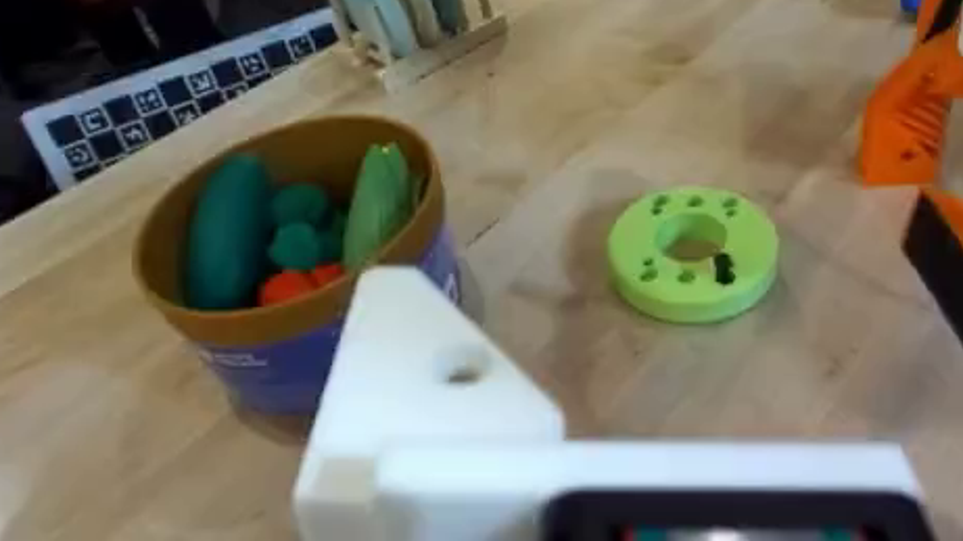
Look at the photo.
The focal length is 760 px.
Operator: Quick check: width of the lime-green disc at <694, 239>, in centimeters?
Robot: ~8.5cm.
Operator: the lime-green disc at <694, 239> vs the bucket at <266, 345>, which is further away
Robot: The lime-green disc.
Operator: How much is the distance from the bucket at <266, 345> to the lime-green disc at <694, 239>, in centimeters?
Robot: ~22.6cm.
